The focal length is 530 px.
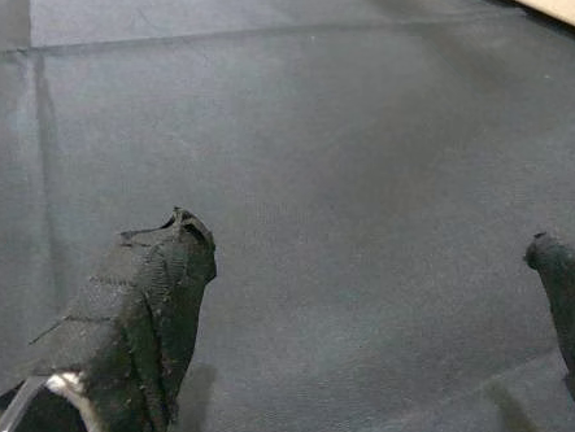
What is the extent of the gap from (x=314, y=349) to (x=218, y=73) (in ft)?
0.457

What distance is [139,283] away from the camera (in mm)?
75

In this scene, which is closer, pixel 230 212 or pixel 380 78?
pixel 230 212

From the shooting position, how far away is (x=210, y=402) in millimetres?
134

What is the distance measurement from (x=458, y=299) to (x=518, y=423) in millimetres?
39

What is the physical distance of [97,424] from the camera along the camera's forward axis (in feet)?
0.218

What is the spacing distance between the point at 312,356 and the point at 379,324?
0.072 feet

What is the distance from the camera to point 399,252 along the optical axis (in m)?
0.170

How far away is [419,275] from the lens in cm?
16.5

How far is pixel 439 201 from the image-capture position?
186 mm

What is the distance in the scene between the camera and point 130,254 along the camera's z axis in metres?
0.083

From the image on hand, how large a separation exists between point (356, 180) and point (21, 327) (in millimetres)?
113

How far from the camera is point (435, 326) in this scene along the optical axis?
0.499 ft

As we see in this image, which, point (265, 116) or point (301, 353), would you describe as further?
point (265, 116)

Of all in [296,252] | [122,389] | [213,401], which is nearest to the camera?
[122,389]

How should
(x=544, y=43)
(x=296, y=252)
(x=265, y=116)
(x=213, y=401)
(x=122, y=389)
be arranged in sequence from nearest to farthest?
(x=122, y=389) < (x=213, y=401) < (x=296, y=252) < (x=265, y=116) < (x=544, y=43)

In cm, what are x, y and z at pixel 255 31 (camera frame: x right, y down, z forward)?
(-1.6, -9.4, 26.5)

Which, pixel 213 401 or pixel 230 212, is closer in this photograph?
pixel 213 401

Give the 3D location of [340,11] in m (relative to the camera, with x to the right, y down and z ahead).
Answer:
(0.030, -0.117, 0.291)

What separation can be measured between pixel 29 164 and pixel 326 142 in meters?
0.105

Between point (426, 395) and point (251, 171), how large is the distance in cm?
9.7

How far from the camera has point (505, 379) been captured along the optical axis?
141 mm

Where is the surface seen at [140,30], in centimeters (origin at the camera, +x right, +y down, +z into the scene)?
(-7.0, -8.9, 25.6)
